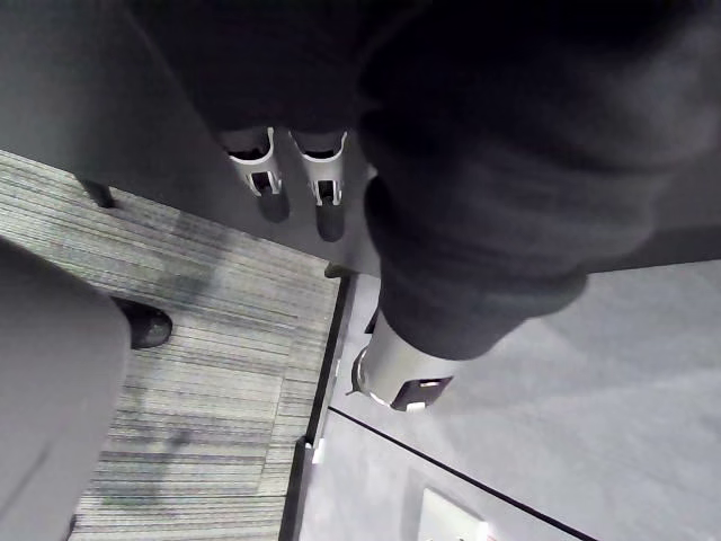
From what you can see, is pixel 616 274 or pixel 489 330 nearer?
pixel 489 330

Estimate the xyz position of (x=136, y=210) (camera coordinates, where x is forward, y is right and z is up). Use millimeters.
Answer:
(537, -365, 112)

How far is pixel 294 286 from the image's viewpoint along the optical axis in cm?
67.2

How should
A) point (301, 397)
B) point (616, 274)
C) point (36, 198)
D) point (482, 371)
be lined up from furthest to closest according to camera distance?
point (301, 397) → point (36, 198) → point (482, 371) → point (616, 274)

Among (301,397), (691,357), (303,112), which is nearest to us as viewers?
(303,112)

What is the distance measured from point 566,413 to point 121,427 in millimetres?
603

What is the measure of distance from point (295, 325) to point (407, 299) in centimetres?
61.6

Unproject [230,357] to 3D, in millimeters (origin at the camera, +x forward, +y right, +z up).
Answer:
(603, -245, -135)

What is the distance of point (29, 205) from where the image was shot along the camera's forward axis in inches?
18.47

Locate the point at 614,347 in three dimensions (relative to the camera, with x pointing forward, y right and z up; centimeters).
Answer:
(28.3, 20.3, -5.5)

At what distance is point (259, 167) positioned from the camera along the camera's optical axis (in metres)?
0.142

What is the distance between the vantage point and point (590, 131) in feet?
0.144

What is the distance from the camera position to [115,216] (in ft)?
1.713

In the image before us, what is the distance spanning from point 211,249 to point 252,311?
130 mm

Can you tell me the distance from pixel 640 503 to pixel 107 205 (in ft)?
2.319

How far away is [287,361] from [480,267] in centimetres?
64.0

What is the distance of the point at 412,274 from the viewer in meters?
0.072

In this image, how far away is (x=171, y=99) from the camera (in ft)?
0.629

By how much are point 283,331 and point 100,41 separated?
0.541 m

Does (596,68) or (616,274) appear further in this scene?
(616,274)

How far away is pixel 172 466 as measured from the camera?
1.823ft

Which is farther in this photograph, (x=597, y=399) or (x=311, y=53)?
(x=597, y=399)

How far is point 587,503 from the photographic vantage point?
27.2 cm
